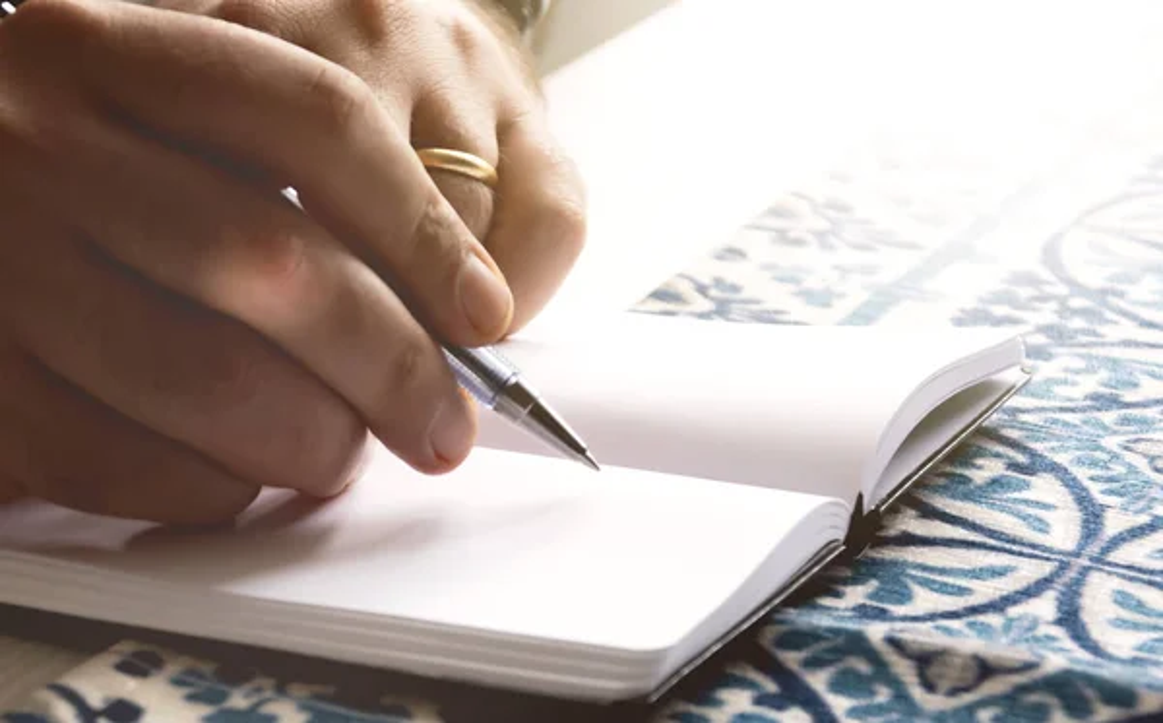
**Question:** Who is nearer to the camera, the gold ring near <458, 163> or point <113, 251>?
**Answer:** point <113, 251>

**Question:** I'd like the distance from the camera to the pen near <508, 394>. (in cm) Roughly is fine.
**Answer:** ~49 cm

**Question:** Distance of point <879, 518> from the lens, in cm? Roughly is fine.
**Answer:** ~51 cm

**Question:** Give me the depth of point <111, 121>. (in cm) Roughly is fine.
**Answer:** ~46 cm

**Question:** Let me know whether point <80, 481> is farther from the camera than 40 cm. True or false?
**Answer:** true

